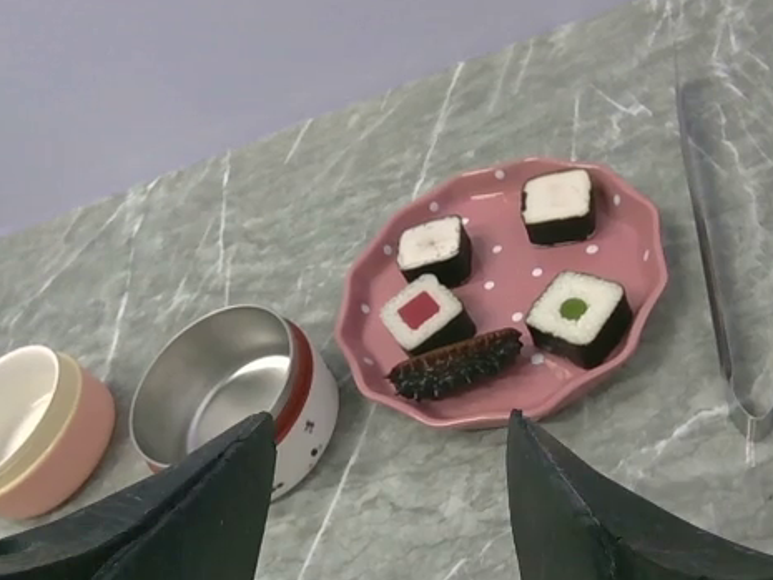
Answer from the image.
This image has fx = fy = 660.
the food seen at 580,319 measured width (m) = 0.047
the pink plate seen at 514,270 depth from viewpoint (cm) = 39.4
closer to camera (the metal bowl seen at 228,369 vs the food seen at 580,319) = food
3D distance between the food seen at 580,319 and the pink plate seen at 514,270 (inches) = 3.0
